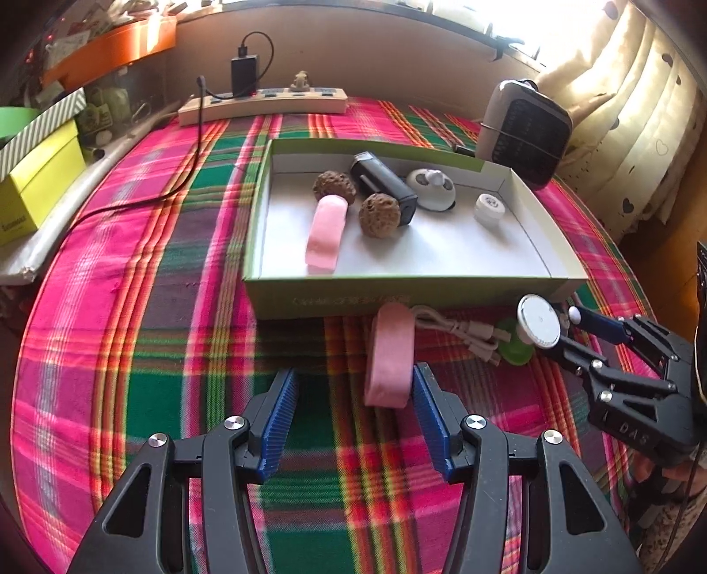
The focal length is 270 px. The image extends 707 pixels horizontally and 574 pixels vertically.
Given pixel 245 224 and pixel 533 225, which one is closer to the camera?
pixel 245 224

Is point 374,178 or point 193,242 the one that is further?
point 374,178

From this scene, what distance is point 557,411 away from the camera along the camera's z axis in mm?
130

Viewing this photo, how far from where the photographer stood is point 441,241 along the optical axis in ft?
0.630

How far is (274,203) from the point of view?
0.187m

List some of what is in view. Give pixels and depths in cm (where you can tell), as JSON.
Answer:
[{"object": "green-sided open box", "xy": [415, 291], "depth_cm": 13.2}, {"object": "beige cable", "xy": [460, 329]}, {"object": "charger", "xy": [245, 76]}, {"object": "white gadget", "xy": [430, 190], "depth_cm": 20.1}, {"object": "pink case", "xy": [326, 229], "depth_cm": 14.7}]

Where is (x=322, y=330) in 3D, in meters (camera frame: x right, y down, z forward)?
(-0.016, 0.016, 0.141)

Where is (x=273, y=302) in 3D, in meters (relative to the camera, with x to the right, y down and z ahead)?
(-0.037, 0.001, 0.123)

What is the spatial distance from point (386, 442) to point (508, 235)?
0.203 meters

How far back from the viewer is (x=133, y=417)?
0.316 feet

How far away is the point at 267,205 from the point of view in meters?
0.181

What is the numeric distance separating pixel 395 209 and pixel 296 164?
10.3 cm

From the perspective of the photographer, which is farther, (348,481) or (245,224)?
(245,224)

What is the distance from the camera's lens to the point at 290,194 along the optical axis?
0.643 ft

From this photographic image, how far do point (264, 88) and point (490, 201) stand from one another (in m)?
0.491

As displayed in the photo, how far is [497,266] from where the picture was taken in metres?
0.189

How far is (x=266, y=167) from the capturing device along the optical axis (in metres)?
0.167

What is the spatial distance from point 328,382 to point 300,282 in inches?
1.98
